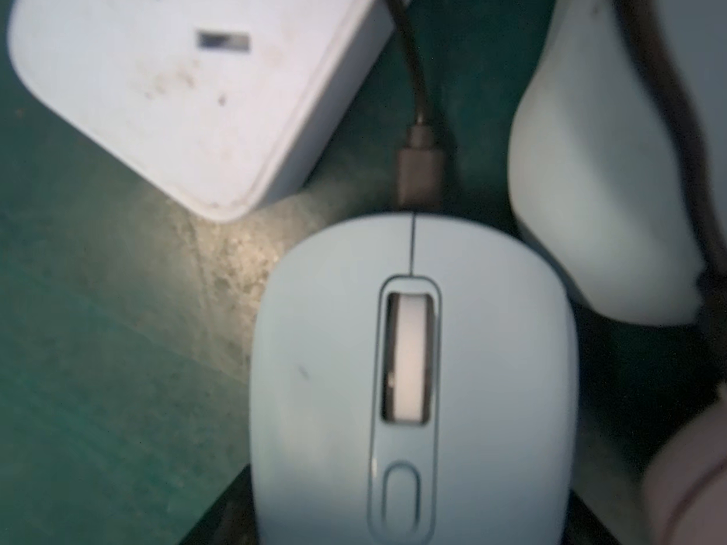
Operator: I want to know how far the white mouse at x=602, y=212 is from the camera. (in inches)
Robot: 2.3
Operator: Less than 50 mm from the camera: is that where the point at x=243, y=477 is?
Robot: No.
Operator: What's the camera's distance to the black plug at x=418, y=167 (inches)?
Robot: 3.0
